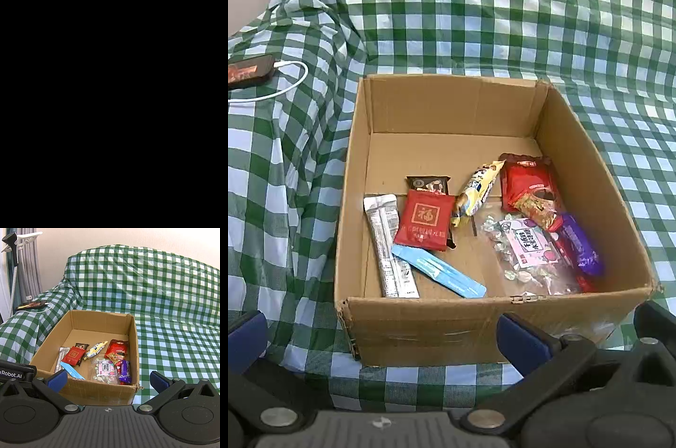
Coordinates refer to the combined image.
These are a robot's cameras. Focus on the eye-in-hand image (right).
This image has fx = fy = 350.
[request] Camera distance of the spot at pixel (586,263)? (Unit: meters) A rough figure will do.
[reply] Around 0.36 meters.
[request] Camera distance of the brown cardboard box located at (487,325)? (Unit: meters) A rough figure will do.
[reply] Around 0.28 meters.
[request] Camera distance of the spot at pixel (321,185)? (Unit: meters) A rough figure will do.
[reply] Around 0.47 meters.
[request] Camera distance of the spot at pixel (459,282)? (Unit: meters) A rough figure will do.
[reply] Around 0.37 meters.
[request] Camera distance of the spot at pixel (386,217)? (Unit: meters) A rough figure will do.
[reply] Around 0.41 meters.
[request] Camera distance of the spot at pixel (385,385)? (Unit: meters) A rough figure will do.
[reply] Around 0.33 meters.
